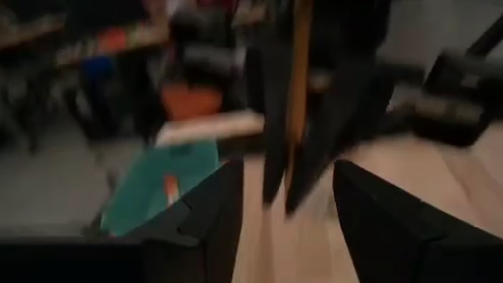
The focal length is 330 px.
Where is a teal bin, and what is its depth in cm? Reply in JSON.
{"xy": [186, 161], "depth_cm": 58.5}
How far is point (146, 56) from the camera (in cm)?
324.9
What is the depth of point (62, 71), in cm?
342.5
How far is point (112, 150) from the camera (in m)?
2.796
